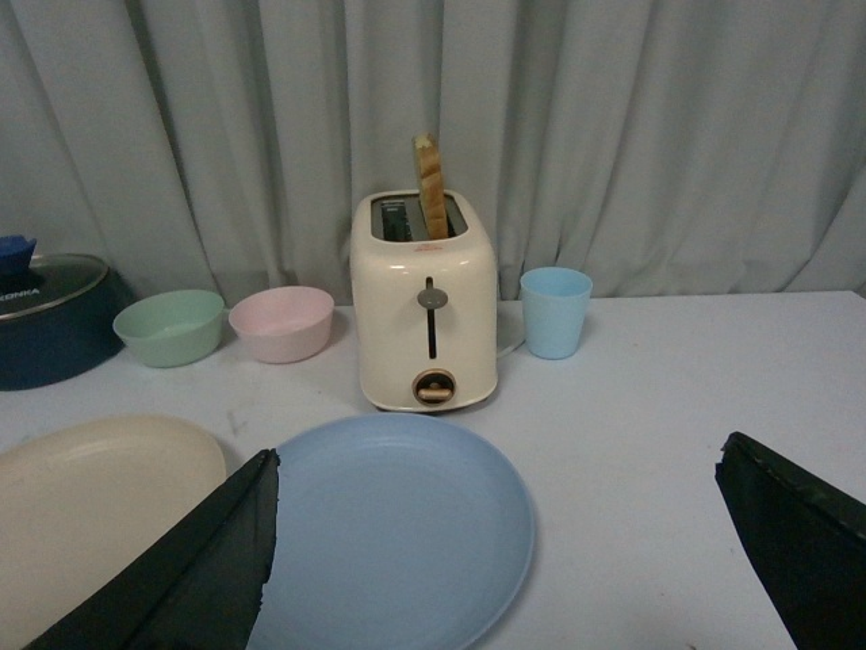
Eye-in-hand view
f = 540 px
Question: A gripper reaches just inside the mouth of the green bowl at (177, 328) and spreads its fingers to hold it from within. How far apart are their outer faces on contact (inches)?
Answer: 4.4

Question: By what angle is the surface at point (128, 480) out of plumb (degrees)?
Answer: 87

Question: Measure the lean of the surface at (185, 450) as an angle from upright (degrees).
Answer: 57

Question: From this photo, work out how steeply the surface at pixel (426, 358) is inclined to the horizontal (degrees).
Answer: 89

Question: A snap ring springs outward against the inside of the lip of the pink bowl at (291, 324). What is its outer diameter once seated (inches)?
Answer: 4.3

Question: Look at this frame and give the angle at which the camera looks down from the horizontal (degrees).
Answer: 29

